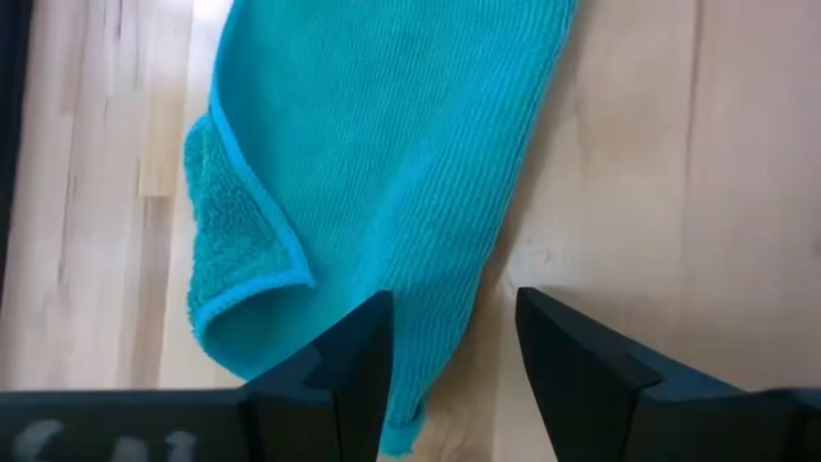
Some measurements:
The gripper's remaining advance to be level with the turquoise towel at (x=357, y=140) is 0.05 metres.
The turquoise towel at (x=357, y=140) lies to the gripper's left.
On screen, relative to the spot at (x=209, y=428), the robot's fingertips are higher.
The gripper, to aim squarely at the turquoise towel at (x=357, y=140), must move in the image up.
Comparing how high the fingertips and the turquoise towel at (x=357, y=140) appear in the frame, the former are lower.
